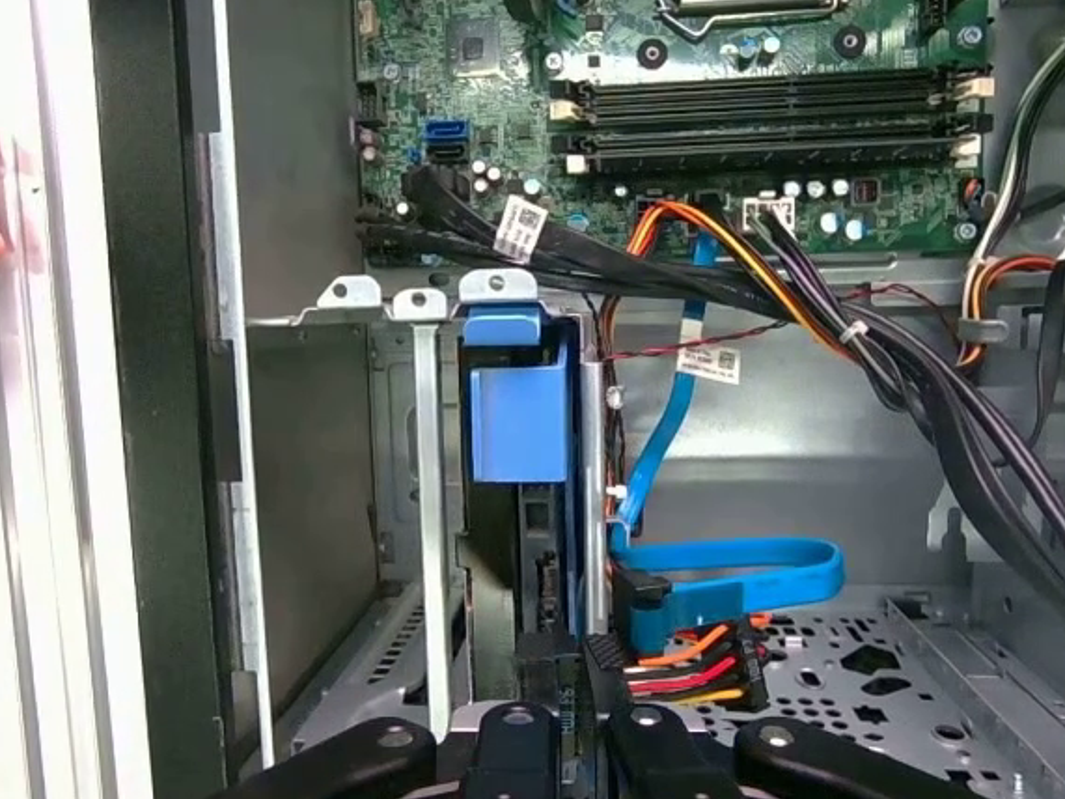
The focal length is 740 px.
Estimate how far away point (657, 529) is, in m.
0.328
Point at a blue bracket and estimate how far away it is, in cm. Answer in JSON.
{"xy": [797, 560], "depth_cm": 19.8}
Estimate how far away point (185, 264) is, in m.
0.155
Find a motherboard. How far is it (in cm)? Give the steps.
Pixel: (597, 73)
Edge pixels: (359, 89), (991, 89)
Span in the image = 991 − 359 = 632 px
Physical span ≈ 23.7 cm
Depth = focal length × physical span / span in the image = 740 × 23.7 / 632 = 27.8 cm
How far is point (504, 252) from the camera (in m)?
0.242
